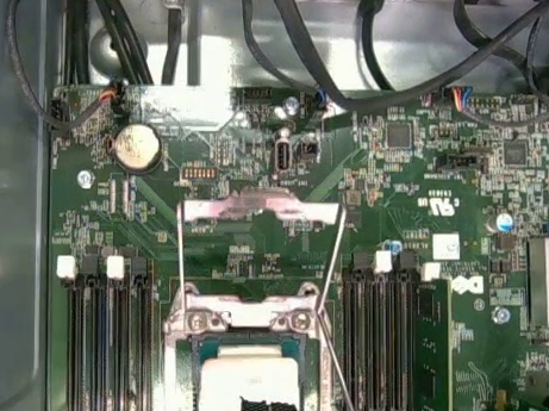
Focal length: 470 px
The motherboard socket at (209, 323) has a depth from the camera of 0.207 metres.
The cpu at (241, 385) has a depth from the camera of 0.200 metres.
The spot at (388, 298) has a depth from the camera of 0.219 metres.
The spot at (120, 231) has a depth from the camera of 0.211 metres.
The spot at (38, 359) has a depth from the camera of 0.194 metres.
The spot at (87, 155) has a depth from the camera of 0.214 metres.
